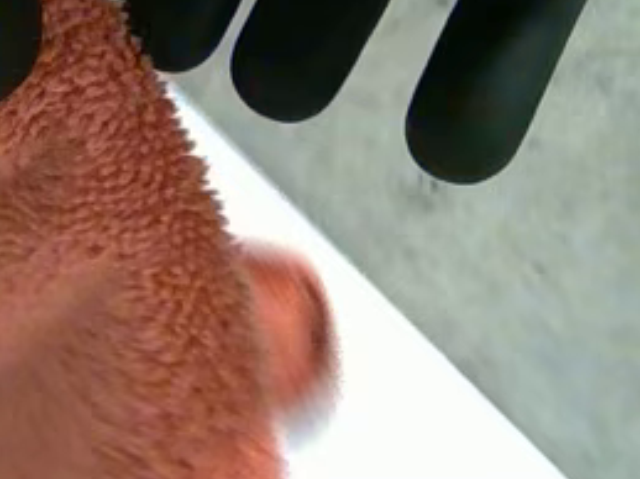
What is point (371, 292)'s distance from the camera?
65.8cm

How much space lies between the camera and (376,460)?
1.688 feet

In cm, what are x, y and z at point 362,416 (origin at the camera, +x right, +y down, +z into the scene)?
(2.0, 9.3, 54.0)

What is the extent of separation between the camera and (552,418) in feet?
2.155

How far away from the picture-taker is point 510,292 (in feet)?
2.126

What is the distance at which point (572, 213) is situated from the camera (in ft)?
2.056

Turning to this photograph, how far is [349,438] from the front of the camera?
0.515m

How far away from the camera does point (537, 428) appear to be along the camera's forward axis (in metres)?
0.661

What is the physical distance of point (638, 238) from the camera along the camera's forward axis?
2.025 ft

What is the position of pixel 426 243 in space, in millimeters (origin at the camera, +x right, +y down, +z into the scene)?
(67, 1, 659)

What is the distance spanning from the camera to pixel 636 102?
0.601m
